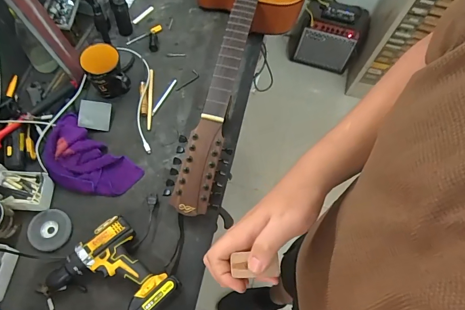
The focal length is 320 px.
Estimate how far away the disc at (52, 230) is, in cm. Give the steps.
Opposite edges: (26, 229), (72, 229)
Actual size ≈ 9.8 cm
Apparent size = 72 - 26 = 46 px
Depth = focal length * actual size / apparent size = 320 * 9.8 / 46 = 68.2 cm
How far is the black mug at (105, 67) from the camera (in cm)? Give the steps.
Opposite edges: (92, 44), (115, 97)
Actual size ≈ 14.0 cm
Apparent size = sqrt((115 - 92)^2 + (97 - 44)^2) = 58 px
Depth = focal length * actual size / apparent size = 320 * 14.0 / 58 = 77.2 cm
